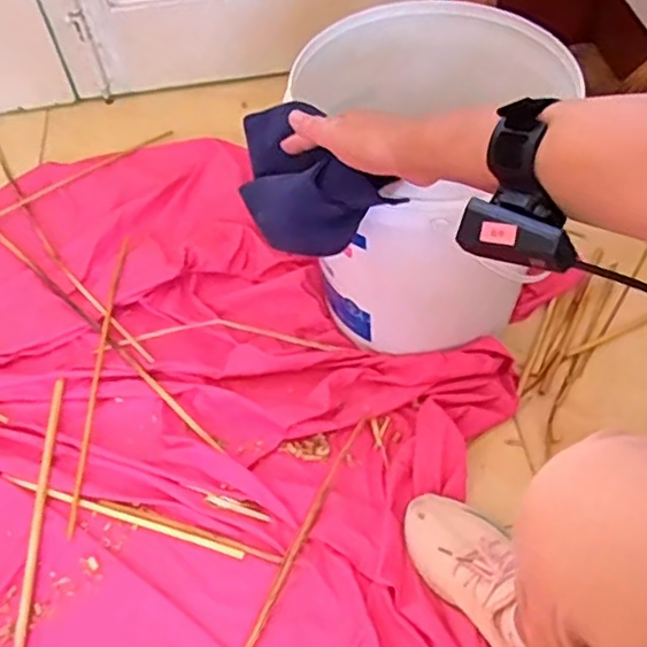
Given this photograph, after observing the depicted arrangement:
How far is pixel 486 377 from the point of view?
2.641ft

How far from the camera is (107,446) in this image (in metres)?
0.811

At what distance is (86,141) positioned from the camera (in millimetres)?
1190

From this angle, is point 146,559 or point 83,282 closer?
point 146,559

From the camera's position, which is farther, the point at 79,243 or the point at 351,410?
the point at 79,243

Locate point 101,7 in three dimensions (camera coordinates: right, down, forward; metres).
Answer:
(-0.335, -0.478, 1.055)

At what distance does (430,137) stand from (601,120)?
0.402 feet

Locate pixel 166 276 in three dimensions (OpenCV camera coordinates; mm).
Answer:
(-208, -62, 931)

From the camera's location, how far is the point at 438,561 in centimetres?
67.9

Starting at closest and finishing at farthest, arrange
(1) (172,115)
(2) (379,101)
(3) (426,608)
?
(3) (426,608) → (2) (379,101) → (1) (172,115)

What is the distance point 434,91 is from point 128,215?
48.2 cm

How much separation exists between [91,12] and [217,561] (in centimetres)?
82.3

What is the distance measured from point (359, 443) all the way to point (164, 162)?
0.539 m

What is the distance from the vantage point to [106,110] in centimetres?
117.2

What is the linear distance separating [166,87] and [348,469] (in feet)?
2.383

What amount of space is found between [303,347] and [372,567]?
0.278 metres

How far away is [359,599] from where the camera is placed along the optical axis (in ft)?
2.277

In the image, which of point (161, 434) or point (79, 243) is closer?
point (161, 434)

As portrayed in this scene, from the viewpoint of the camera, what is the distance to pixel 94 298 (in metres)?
0.924

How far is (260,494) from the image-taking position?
760 millimetres

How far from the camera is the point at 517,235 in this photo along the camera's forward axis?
0.414 m

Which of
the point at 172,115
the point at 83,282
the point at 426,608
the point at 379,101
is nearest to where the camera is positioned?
the point at 426,608

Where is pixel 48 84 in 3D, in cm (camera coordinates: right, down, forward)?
(-44.7, -39.0, 114.4)
